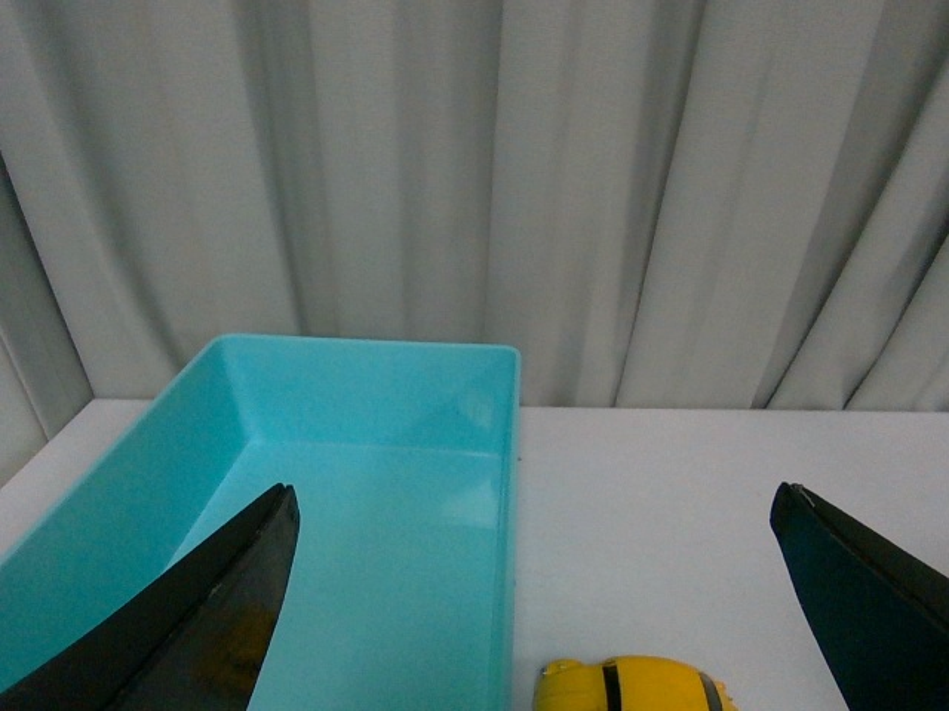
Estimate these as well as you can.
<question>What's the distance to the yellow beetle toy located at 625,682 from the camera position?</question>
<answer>289 mm</answer>
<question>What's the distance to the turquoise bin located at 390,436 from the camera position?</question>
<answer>499 mm</answer>
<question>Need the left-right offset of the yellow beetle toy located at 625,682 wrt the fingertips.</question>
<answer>Right: 65 mm</answer>
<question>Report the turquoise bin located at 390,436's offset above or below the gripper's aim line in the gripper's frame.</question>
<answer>Down: 233 mm</answer>
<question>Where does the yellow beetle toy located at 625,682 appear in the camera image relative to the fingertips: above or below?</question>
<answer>Below</answer>
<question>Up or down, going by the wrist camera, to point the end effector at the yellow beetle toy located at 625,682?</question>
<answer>Down</answer>
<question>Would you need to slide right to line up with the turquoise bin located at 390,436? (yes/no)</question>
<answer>No</answer>
